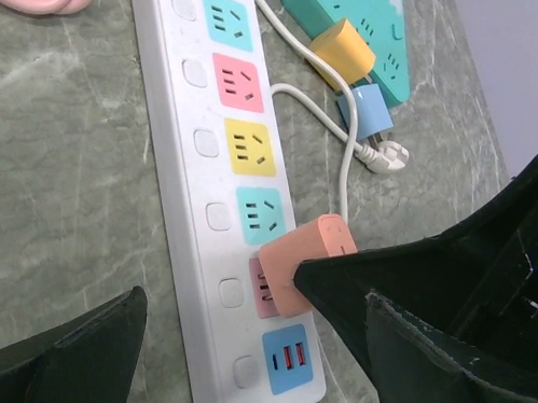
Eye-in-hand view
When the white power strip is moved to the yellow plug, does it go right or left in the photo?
right
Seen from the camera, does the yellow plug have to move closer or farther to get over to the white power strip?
closer
